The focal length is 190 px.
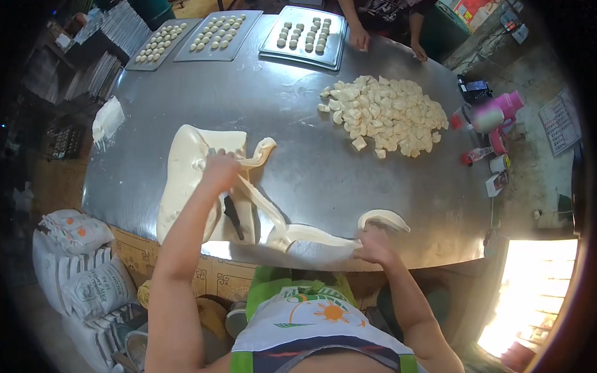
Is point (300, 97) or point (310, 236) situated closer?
point (310, 236)

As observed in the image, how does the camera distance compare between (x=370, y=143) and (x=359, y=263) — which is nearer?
(x=359, y=263)

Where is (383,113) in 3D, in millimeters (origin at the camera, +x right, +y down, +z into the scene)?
(299, -256, 598)

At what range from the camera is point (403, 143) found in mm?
662

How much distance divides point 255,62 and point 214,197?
597 mm

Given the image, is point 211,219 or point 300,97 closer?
point 211,219

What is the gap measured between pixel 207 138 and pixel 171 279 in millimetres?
454

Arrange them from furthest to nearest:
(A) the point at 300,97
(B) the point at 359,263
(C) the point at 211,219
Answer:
(A) the point at 300,97 > (B) the point at 359,263 > (C) the point at 211,219

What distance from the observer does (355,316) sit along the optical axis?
307mm

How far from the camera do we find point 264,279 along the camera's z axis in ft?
2.10

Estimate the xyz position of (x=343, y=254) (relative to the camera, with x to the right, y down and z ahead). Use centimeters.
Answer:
(14.6, 22.0, 58.8)

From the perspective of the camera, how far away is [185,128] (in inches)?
21.16

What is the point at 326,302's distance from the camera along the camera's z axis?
0.33 meters

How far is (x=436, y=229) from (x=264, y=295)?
718 mm

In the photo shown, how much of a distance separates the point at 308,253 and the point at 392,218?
0.32 m

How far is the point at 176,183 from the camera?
1.670 ft

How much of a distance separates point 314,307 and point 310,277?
368 mm

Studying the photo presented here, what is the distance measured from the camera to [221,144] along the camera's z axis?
575mm

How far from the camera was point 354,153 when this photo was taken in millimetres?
652

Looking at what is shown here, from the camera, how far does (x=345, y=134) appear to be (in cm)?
65.6

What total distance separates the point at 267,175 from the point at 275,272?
365 millimetres

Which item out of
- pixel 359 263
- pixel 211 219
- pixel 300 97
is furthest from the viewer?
pixel 300 97

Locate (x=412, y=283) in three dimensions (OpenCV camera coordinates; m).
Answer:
(0.291, 0.243, 0.379)
